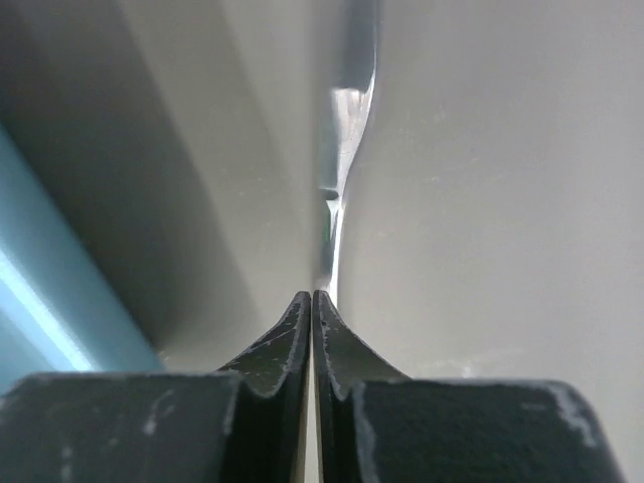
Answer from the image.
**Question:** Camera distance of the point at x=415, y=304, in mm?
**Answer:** around 234 mm

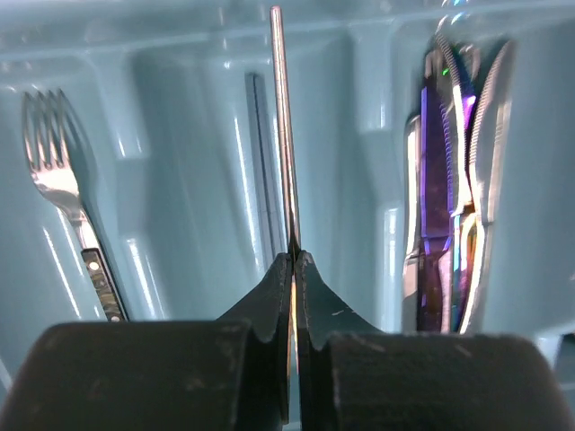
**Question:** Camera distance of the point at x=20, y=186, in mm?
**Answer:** around 210 mm

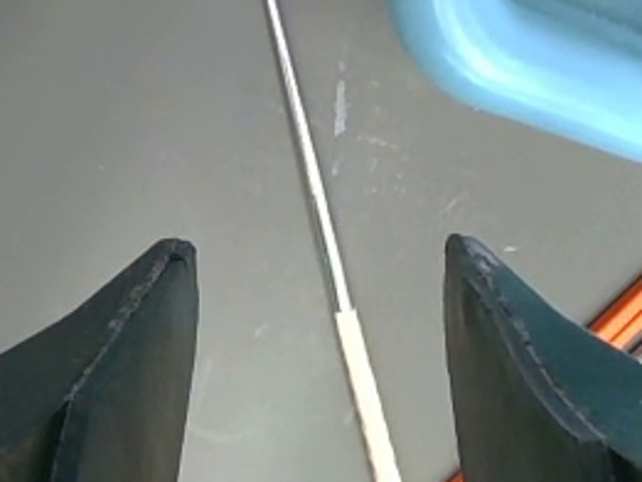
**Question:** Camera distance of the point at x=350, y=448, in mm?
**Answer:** around 313 mm

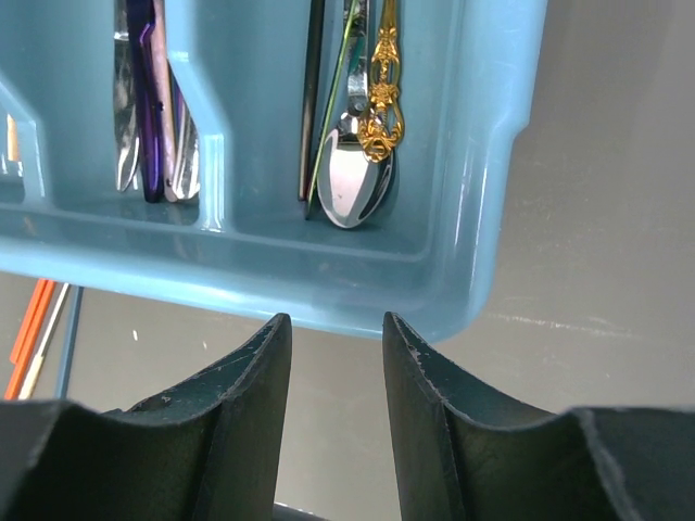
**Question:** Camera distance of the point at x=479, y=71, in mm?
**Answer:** around 138 mm

